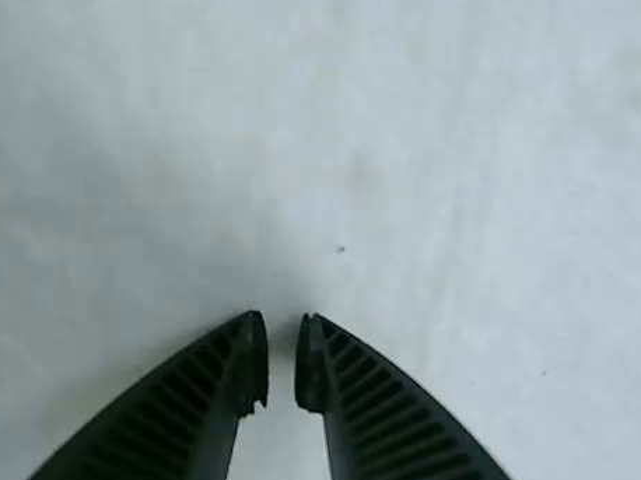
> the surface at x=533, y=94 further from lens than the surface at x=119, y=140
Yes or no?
Yes.
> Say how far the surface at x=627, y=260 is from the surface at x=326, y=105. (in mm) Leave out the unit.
92
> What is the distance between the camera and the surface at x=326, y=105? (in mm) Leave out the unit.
141
